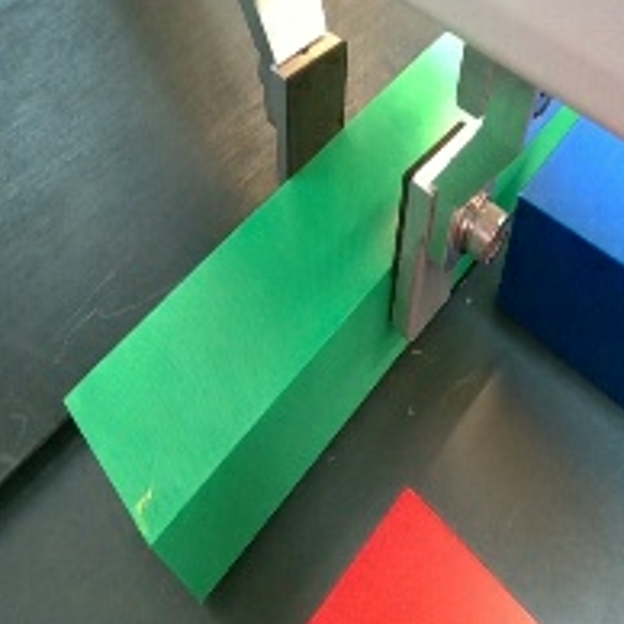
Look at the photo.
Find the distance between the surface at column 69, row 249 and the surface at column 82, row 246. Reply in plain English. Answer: That's roughly 0.4 centimetres.
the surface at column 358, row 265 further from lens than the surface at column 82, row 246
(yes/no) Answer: No.
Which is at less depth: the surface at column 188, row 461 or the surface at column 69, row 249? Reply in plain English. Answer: The surface at column 188, row 461.
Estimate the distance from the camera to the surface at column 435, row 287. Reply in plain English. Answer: Looks like 14.0 centimetres.
